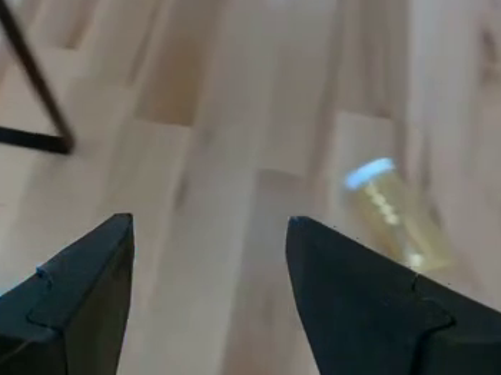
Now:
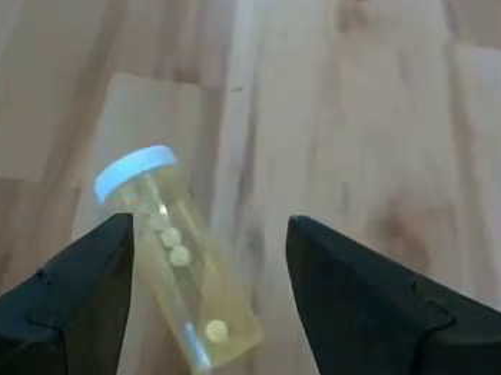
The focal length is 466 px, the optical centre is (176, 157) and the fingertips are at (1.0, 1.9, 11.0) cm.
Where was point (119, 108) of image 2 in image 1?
[344, 133]
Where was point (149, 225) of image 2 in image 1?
[377, 203]
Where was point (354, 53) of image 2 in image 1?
[490, 99]
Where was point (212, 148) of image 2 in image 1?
[402, 158]
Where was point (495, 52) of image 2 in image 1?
out of view
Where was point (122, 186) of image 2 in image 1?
[365, 181]
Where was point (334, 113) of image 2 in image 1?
[477, 138]
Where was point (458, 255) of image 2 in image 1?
out of view
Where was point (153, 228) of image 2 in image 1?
[378, 204]
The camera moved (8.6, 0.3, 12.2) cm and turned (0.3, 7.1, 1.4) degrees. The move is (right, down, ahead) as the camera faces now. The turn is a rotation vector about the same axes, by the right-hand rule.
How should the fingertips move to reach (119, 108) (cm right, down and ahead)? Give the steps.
In image 1: (344, 133)
Lens distortion: small
Corrected for the turn = (344, 133) rotated by (-0.3, -7.1, -1.4) degrees = (281, 133)
Parallax in x = 281 − 119 = 162 px
Pixels from centre = 281 − 176 = 105 px
Depth = (focal length × move right − pixels from centre × move ahead) ÷ parallax = (466 × 8.6 − 105 × 12.2) ÷ 162 = (4007.6 − 1281) ÷ 162 = 2726.6 ÷ 162 = 16.8 cm
Right of the camera = (x − centre x) × depth ÷ focal length = (119 − 176) × 16.8 ÷ 466 = -2.1 cm
Down from the camera = (y − centre y) × depth ÷ focal length = (108 − 157) × 16.8 ÷ 466 = -1.8 cm
From the fingertips = (right, down, depth) − fingertips = (-2.1, -1.8, 16.8) − (1.0, 1.9, 11.0) = (-3.1, -3.7, 5.8) cm
If I closed now, would that point be between the fingertips? no
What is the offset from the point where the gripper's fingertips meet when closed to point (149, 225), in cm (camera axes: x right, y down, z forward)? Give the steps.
In image 1: (377, 203)
Lens distortion: small
Corrected for the turn = (377, 203) rotated by (-0.3, -7.1, -1.4) degrees = (313, 199)
Parallax in x = 313 − 149 = 164 px
Pixels from centre = 313 − 176 = 137 px
Depth = (focal length × move right − pixels from centre × move ahead) ÷ parallax = (466 × 8.6 − 137 × 12.2) ÷ 164 = (4007.6 − 1671.4) ÷ 164 = 2336.2 ÷ 164 = 14.2 cm
Right of the camera = (x − centre x) × depth ÷ focal length = (149 − 176) × 14.2 ÷ 466 = -0.8 cm
Down from the camera = (y − centre y) × depth ÷ focal length = (225 − 157) × 14.2 ÷ 466 = 2.1 cm
From the fingertips = (right, down, depth) − fingertips = (-0.8, 2.1, 14.2) − (1.0, 1.9, 11.0) = (-1.8, 0.2, 3.2) cm
If I closed now, would that point be between the fingertips? no
